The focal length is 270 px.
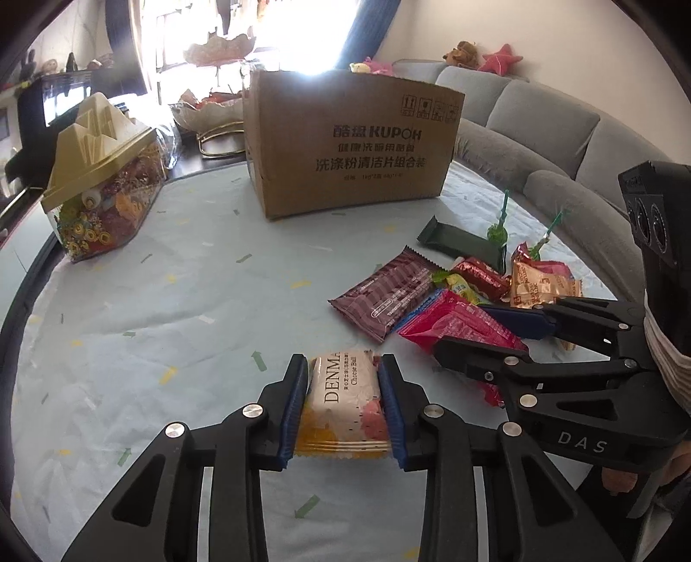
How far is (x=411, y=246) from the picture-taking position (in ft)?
0.799

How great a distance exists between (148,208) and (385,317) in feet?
1.089

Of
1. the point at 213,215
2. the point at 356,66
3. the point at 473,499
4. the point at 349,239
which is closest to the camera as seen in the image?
the point at 473,499

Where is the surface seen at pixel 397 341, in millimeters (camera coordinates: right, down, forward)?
(36, 31, 169)

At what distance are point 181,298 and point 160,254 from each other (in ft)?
0.250

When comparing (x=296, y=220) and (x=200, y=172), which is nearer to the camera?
(x=296, y=220)

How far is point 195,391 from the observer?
0.436 ft

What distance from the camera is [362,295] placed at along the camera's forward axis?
18.6 centimetres

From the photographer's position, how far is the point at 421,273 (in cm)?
20.5

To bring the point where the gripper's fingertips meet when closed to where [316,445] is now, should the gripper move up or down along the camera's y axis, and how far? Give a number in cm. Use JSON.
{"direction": "down", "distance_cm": 2.4}

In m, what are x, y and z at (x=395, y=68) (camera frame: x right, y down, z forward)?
(0.547, -2.306, 1.937)

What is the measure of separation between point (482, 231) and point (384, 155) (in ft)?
0.475

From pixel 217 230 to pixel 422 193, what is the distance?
0.809 ft

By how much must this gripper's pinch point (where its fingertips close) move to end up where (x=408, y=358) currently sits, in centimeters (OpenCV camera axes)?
(4.2, 0.6, 3.0)

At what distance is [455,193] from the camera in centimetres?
35.2

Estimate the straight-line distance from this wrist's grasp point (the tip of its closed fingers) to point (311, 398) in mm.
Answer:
31

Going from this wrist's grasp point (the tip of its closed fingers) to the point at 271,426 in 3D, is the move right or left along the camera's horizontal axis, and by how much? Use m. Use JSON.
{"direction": "left", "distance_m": 0.022}

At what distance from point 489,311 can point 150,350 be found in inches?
9.11

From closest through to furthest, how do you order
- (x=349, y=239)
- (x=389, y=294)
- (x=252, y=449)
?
(x=252, y=449) → (x=389, y=294) → (x=349, y=239)

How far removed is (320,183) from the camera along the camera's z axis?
0.814ft

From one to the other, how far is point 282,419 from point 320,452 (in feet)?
0.087

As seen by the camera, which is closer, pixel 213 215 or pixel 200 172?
pixel 213 215

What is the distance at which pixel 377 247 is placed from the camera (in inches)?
9.35

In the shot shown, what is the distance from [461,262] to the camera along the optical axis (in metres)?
0.211

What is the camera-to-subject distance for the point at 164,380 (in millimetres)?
133

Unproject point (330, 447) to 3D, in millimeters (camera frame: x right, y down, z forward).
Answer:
(-4, 59, 91)

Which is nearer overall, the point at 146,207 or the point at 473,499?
the point at 473,499
